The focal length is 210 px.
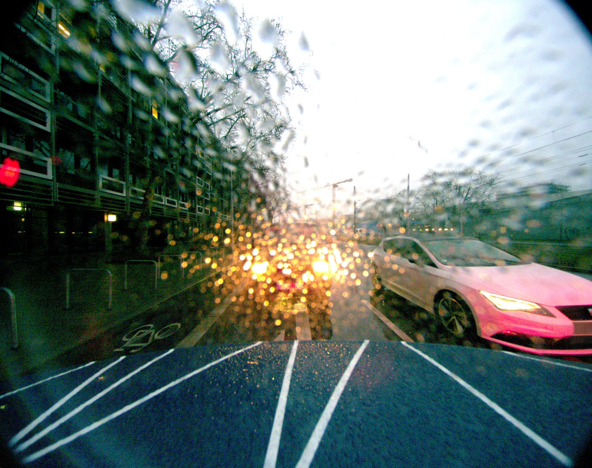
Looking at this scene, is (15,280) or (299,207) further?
(299,207)

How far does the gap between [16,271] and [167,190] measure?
1631cm

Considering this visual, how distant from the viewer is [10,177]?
30.8ft

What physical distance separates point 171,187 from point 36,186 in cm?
1482

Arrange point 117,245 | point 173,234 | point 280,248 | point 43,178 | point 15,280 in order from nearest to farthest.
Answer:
point 280,248 < point 15,280 < point 43,178 < point 117,245 < point 173,234

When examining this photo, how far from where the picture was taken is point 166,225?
2327 cm

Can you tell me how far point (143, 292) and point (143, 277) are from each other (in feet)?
8.24

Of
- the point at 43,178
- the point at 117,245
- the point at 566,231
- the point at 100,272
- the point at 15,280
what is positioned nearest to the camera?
the point at 15,280

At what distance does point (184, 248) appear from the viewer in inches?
869

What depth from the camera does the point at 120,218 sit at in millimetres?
20835

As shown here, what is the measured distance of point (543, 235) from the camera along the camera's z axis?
113ft

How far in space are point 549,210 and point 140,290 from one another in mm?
53504

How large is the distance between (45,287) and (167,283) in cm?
354

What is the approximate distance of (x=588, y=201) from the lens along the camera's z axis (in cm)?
2902

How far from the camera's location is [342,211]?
4299 centimetres

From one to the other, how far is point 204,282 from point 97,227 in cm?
1963

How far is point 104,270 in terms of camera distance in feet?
31.5

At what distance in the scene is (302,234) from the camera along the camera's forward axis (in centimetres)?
588

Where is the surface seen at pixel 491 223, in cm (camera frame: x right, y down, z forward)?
(4125, -275, 4418)

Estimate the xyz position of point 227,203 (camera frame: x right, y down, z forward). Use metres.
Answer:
(-15.46, -7.27, 45.97)

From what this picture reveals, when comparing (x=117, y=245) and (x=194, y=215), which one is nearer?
(x=117, y=245)

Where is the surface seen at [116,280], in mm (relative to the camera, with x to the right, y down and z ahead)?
(-6599, 1616, 7577)

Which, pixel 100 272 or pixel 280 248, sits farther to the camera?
pixel 100 272
